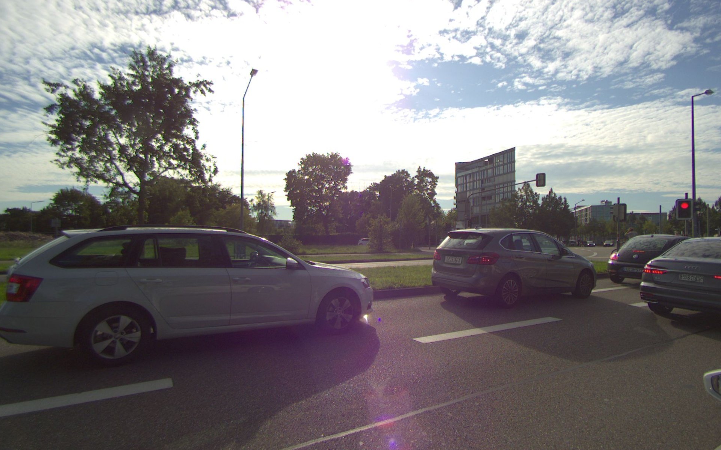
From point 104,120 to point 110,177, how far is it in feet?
11.0

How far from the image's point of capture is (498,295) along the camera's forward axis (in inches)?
283

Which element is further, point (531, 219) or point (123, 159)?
point (531, 219)

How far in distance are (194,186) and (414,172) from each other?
5917 cm

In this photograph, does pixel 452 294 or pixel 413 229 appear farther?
pixel 413 229

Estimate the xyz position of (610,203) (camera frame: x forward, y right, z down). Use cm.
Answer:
(2063, 1405, -118)

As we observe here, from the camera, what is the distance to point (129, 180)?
67.9 ft

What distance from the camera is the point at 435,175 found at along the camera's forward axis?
7669 cm

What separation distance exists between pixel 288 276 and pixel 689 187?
27137 mm

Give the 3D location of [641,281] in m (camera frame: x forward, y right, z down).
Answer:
(6.60, 5.04, 0.98)

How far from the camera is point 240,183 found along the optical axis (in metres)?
22.0

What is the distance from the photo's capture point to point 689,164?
874 inches

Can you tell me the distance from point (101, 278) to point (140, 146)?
20400 mm

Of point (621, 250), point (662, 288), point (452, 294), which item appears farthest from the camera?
point (621, 250)

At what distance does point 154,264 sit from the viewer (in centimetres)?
431

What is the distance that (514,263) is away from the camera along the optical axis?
738 cm

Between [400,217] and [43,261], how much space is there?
1500 inches

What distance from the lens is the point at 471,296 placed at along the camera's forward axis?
8.29m

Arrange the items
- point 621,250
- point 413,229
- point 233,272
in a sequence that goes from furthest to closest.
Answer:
1. point 413,229
2. point 621,250
3. point 233,272

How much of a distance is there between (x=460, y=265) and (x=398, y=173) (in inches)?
2810

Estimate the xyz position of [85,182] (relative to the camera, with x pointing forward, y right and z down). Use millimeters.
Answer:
(20771, -15327, -2270)

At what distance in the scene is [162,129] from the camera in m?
18.2

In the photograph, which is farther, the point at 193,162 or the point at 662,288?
the point at 193,162
